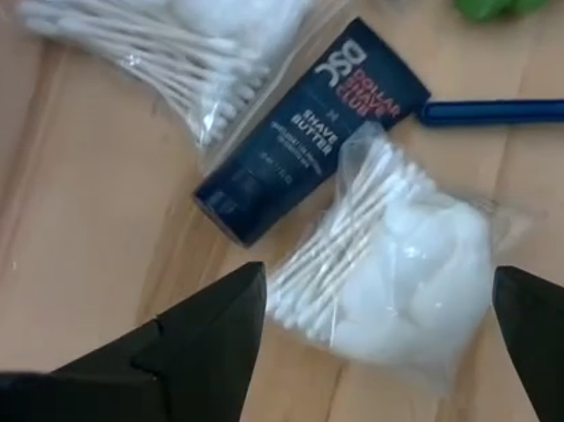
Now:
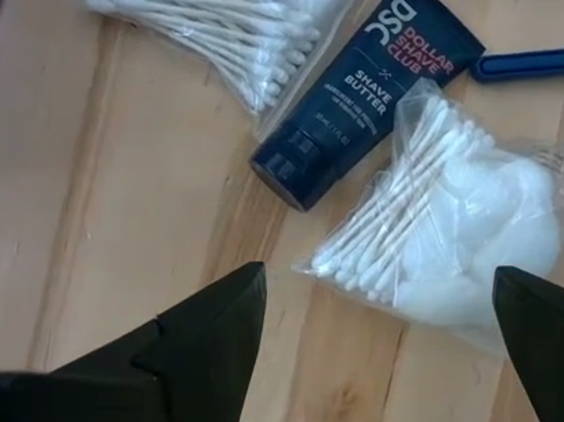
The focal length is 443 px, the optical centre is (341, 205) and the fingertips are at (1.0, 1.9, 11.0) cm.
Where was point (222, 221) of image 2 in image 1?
[161, 256]
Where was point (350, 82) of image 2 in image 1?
[297, 121]
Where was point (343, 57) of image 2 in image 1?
[292, 96]
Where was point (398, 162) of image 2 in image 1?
[340, 203]
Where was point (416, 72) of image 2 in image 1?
[362, 115]
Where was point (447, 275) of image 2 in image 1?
[385, 316]
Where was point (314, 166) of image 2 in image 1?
[257, 204]
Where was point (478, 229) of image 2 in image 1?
[415, 272]
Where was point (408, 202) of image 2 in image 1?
[347, 243]
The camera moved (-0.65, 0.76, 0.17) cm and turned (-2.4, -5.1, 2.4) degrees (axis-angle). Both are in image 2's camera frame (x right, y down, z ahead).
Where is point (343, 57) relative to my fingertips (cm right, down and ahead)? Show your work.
Match in image 1: (292, 96)
Lens distortion: small
Corrected for the turn = (292, 96) rotated by (2.4, 5.1, -2.4) degrees = (326, 78)
Shift in y = 78 − 57 = 21 px
Pixels from centre = 78 − 205 = -127 px
Depth = (focal length × move down − pixels from centre × move ahead) / shift = (443 × 0.76 − (-127) × 0.17) / 21 = (336.68 − (-21.59)) / 21 = 358.27 / 21 = 17.1 cm
Right of the camera = (x − centre x) × depth / focal length = (343 − 341) × 17.1 / 443 = 0.1 cm
Down from the camera = (y − centre y) × depth / focal length = (57 − 205) × 17.1 / 443 = -5.7 cm
From the fingertips = (right, down, depth) − fingertips = (0.1, -5.7, 17.1) − (1.0, 1.9, 11.0) = (-0.9, -7.6, 6.1) cm
Is that point where the fingertips would close? no
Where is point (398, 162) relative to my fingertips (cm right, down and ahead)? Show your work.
Match in image 1: (340, 203)
Lens distortion: small
Corrected for the turn = (340, 203) rotated by (2.4, 5.1, -2.4) degrees = (379, 184)
Shift in y = 184 − 162 = 22 px
Pixels from centre = 184 − 205 = -21 px
Depth = (focal length × move down − pixels from centre × move ahead) / shift = (443 × 0.76 − (-21) × 0.17) / 22 = (336.68 − (-3.57)) / 22 = 340.25 / 22 = 15.5 cm
Right of the camera = (x − centre x) × depth / focal length = (398 − 341) × 15.5 / 443 = 2.0 cm
Down from the camera = (y − centre y) × depth / focal length = (162 − 205) × 15.5 / 443 = -1.5 cm
From the fingertips = (right, down, depth) − fingertips = (2.0, -1.5, 15.5) − (1.0, 1.9, 11.0) = (1.0, -3.4, 4.5) cm
Is that point where the fingertips would close? no
